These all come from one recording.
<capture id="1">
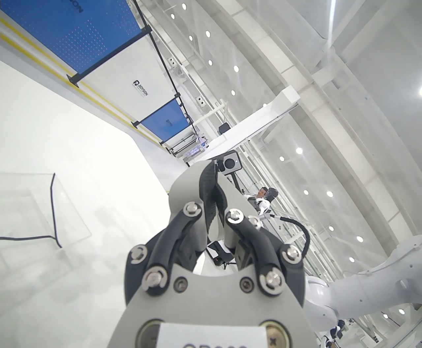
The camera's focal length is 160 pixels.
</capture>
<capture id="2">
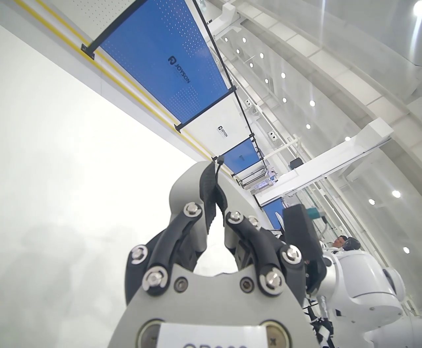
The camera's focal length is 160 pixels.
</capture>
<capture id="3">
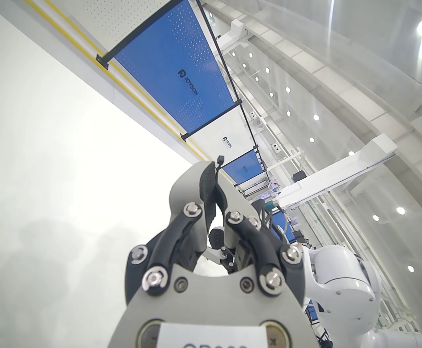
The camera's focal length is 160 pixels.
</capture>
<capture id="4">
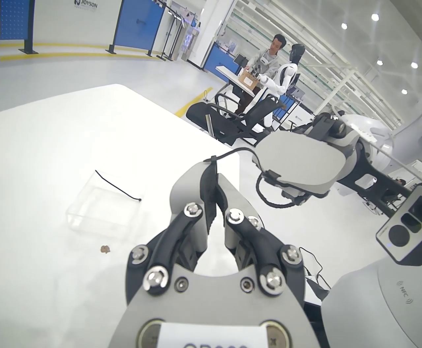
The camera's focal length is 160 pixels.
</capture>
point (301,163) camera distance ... 0.10m.
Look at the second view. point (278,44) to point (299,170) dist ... 4.43m.
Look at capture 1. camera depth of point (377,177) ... 3.37m.
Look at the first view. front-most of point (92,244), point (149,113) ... Point (92,244).
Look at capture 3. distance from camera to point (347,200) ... 5.25m.
